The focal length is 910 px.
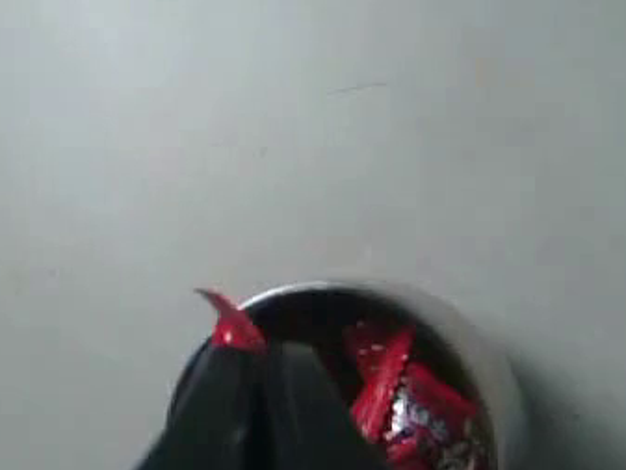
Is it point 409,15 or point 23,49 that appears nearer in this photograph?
point 409,15

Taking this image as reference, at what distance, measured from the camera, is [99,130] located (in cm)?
30.4

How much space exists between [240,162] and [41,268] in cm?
7.6

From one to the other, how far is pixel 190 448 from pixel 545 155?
0.193 meters

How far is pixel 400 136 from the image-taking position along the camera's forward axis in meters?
0.275

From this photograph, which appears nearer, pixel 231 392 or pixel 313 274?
pixel 231 392

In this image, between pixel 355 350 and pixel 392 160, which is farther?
pixel 392 160

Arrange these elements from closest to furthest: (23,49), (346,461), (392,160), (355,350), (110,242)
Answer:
1. (346,461)
2. (355,350)
3. (392,160)
4. (110,242)
5. (23,49)

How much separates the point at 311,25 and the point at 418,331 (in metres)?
0.132

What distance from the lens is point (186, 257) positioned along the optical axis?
0.287 meters

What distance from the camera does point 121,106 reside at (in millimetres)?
304

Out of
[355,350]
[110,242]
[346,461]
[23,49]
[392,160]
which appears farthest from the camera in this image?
[23,49]

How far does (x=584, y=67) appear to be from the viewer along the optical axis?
0.864 feet

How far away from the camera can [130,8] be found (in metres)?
0.309

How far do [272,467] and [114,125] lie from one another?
0.224m

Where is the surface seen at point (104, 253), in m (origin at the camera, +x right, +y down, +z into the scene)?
(-0.068, 0.006, 0.295)

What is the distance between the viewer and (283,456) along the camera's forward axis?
91mm

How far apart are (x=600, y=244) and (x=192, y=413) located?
0.182m

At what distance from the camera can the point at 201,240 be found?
0.287 meters

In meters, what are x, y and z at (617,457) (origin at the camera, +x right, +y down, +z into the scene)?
(0.077, 0.056, 0.244)

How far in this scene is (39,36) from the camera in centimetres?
31.8

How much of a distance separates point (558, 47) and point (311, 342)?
0.122m

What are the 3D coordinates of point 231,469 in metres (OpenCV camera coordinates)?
(-0.008, 0.022, 0.087)
